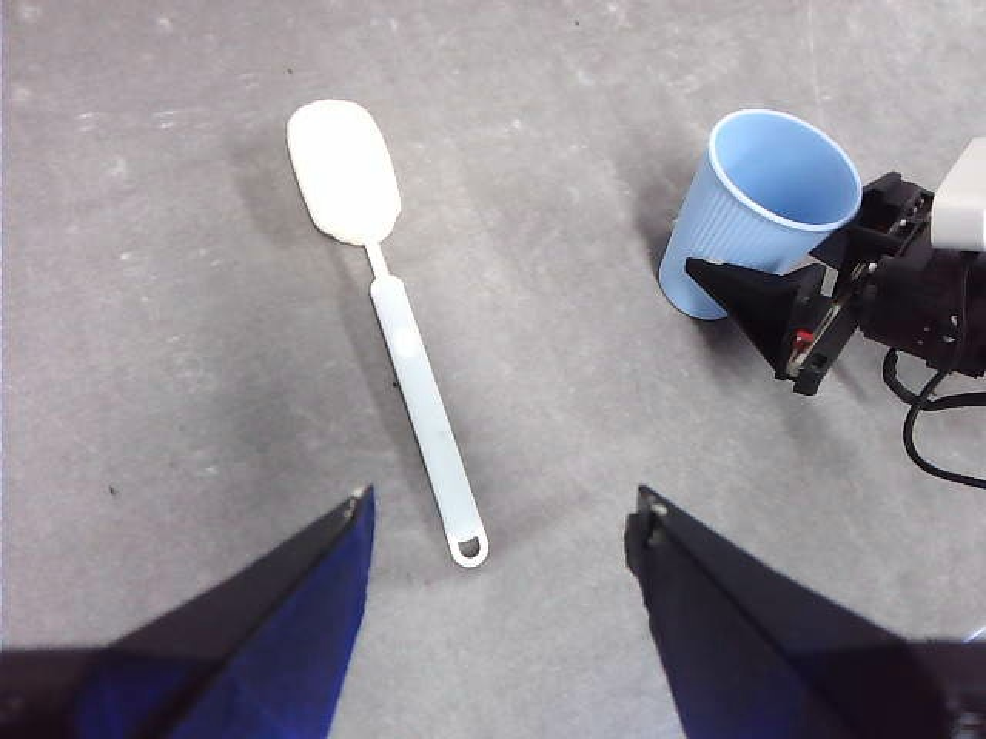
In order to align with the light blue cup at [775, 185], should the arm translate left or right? I'd say right.
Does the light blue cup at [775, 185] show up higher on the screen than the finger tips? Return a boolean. True.
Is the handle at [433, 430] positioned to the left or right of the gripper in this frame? The handle at [433, 430]? left.
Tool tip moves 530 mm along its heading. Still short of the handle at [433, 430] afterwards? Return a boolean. false
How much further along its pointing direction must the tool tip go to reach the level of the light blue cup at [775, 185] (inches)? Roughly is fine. Still 12 in.
